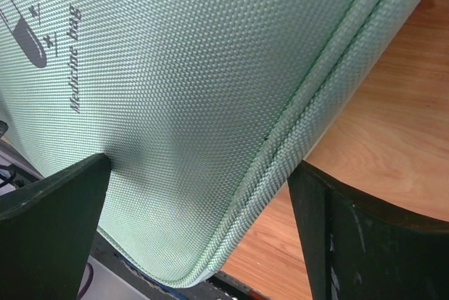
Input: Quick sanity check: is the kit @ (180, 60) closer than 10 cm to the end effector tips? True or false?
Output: True
